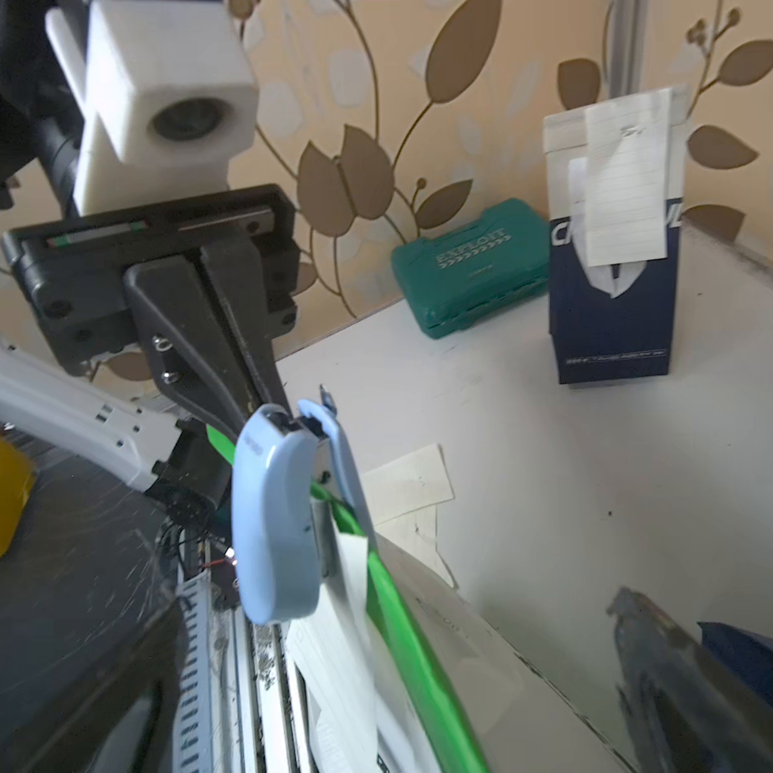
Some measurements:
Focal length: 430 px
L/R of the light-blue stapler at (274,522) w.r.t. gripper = left
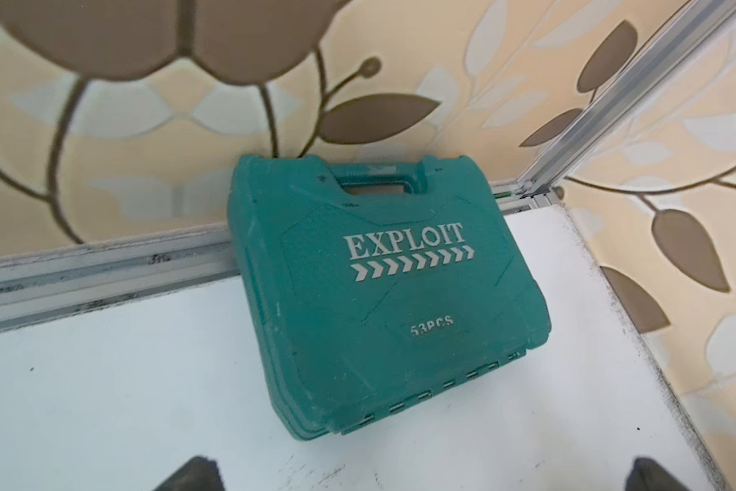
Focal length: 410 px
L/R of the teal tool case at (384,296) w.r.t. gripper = left
